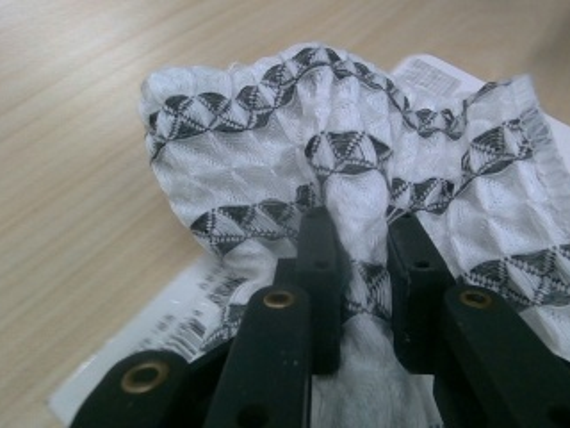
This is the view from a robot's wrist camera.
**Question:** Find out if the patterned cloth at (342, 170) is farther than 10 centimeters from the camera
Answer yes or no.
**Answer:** no

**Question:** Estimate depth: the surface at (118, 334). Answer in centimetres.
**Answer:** 12.1 centimeters

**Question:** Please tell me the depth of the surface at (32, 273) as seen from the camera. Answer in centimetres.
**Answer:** 13.1 centimeters

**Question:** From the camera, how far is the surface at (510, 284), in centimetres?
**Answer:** 8.3 centimeters

